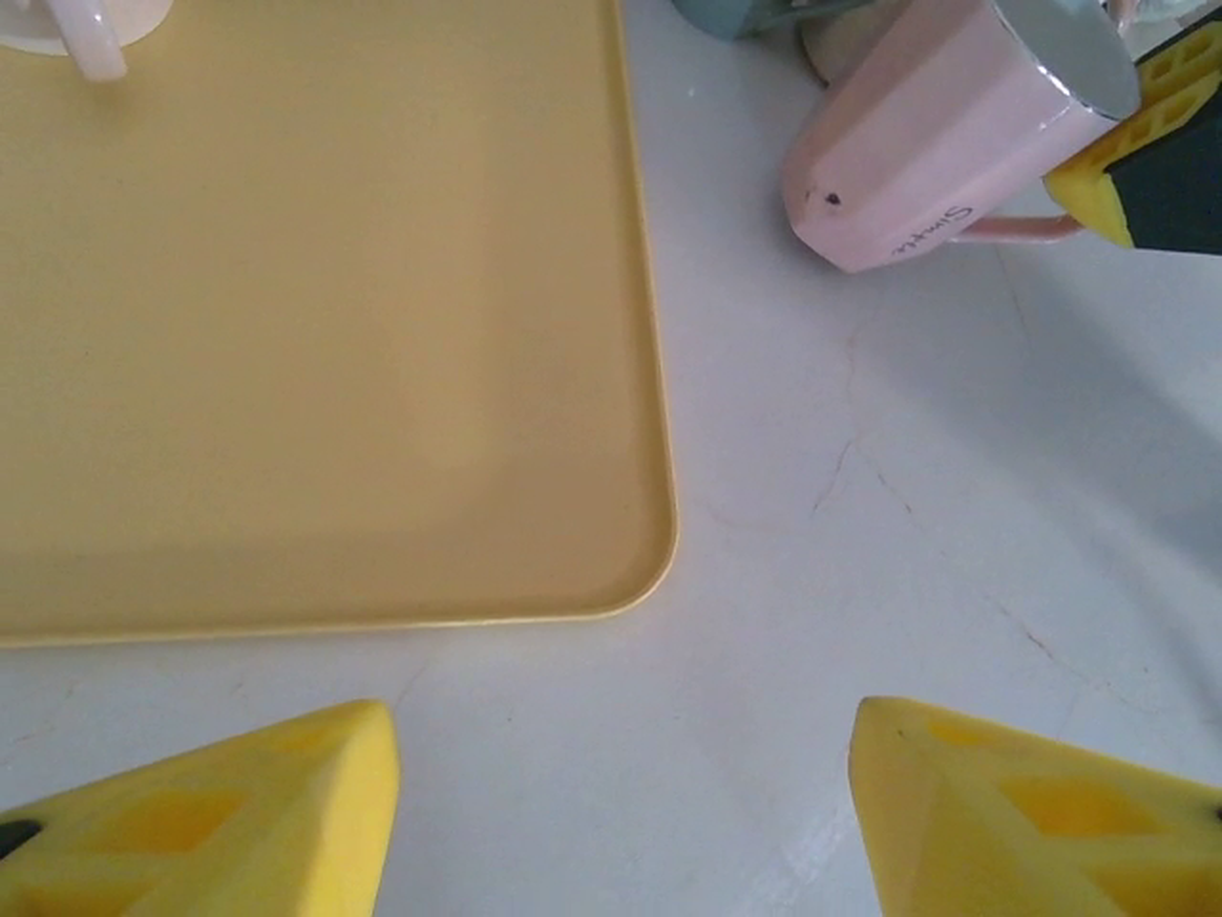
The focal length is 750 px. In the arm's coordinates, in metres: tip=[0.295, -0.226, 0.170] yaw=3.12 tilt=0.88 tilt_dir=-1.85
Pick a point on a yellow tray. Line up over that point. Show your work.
Yellow tray: at (325, 325)
Going straight down, the gripper lands at: (478, 758)
Error right in the image: about -0.062 m
Error up in the image: about 0.140 m
Image right, in the arm's axes = (cos(yaw), sin(yaw)) = (cos(3.12), sin(3.12)) = (-1.000, 0.022)
Image up, in the arm's axes = (-sin(yaw), cos(yaw)) = (-0.022, -1.000)
Move = error right * image right + error up * image up = -0.062 * (-1.000, 0.022) + 0.140 * (-0.022, -1.000) = (0.059, -0.141) m
Goal = tip + move = (0.295, -0.226) + (0.059, -0.141) = (0.354, -0.367) m
Length of the move = sqrt(0.059^2 + (-0.141)^2) = 0.153 m
Lined up to begin with (within 0.02 m)? 0.153 >= 0.02, so no
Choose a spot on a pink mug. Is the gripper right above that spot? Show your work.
Pink mug: at (936, 153)
Going straight down, the gripper lands at: (478, 758)
Error right in the image: about 0.129 m
Error up in the image: about 0.185 m
Image right, in the arm's axes = (cos(yaw), sin(yaw)) = (cos(3.12), sin(3.12)) = (-1.000, 0.022)
Image up, in the arm's axes = (-sin(yaw), cos(yaw)) = (-0.022, -1.000)
Move = error right * image right + error up * image up = 0.129 * (-1.000, 0.022) + 0.185 * (-0.022, -1.000) = (-0.133, -0.182) m
Goal = tip + move = (0.295, -0.226) + (-0.133, -0.182) = (0.162, -0.408) m
Length of the move = sqrt((-0.133)^2 + (-0.182)^2) = 0.225 m
Lined up (within 0.02 m)? 0.225 >= 0.02, so no
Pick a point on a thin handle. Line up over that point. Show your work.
Thin handle: at (1012, 230)
Going straight down, the gripper lands at: (478, 758)
Error right in the image: about 0.203 m
Error up in the image: about 0.201 m
Image right, in the arm's axes = (cos(yaw), sin(yaw)) = (cos(3.12), sin(3.12)) = (-1.000, 0.022)
Image up, in the arm's axes = (-sin(yaw), cos(yaw)) = (-0.022, -1.000)
Move = error right * image right + error up * image up = 0.203 * (-1.000, 0.022) + 0.201 * (-0.022, -1.000) = (-0.207, -0.197) m
Goal = tip + move = (0.295, -0.226) + (-0.207, -0.197) = (0.088, -0.423) m
Length of the move = sqrt((-0.207)^2 + (-0.197)^2) = 0.286 m
Lined up to begin with (within 0.02 m)? 0.286 >= 0.02, so no
